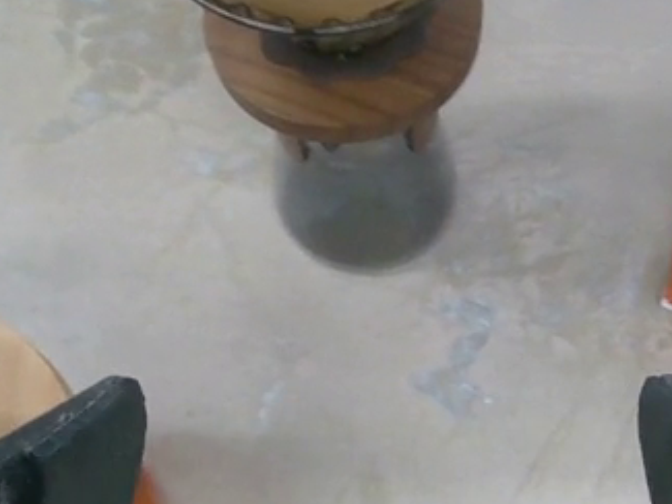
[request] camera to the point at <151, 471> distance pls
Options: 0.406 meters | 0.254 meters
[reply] 0.406 meters
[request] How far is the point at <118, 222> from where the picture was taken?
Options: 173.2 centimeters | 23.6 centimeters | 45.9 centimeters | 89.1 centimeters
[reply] 45.9 centimeters
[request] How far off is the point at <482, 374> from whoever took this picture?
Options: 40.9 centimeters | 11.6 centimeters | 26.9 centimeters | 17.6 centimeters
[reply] 40.9 centimeters
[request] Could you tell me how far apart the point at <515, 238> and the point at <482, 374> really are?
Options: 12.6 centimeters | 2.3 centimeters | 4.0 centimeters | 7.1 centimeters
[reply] 7.1 centimeters
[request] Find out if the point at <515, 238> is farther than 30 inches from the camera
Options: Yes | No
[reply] No
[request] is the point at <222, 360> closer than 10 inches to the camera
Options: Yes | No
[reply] No
